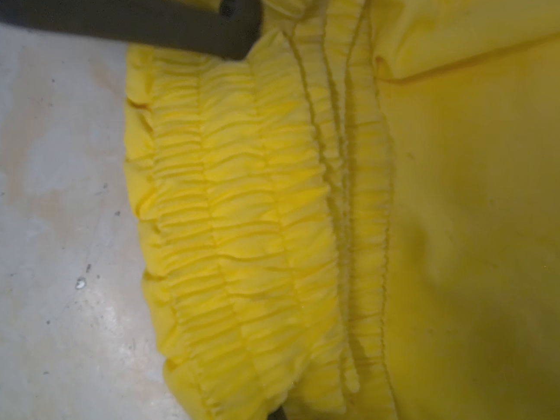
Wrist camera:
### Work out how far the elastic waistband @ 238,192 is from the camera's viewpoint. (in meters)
About 0.080 m.

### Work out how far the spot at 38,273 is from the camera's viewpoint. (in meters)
About 0.109 m.

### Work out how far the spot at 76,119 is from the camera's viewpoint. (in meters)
About 0.120 m.

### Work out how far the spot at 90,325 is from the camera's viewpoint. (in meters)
About 0.107 m.

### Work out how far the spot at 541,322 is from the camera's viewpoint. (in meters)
About 0.107 m.

